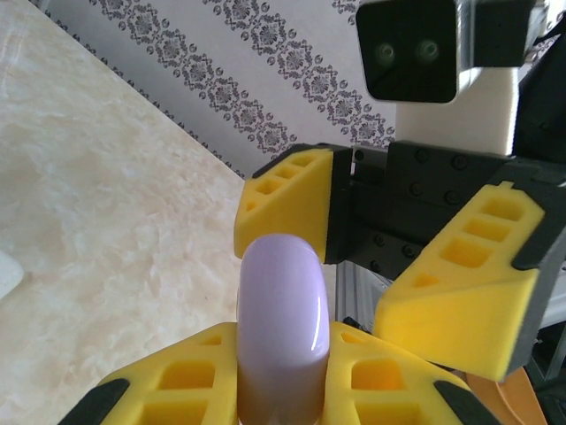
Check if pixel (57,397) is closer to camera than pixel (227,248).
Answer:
Yes.
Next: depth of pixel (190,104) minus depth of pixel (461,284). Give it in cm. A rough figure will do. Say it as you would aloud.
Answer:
Fifty-seven centimetres.
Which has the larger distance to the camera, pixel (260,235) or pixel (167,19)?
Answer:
Pixel (167,19).
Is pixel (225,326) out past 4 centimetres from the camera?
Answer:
Yes.
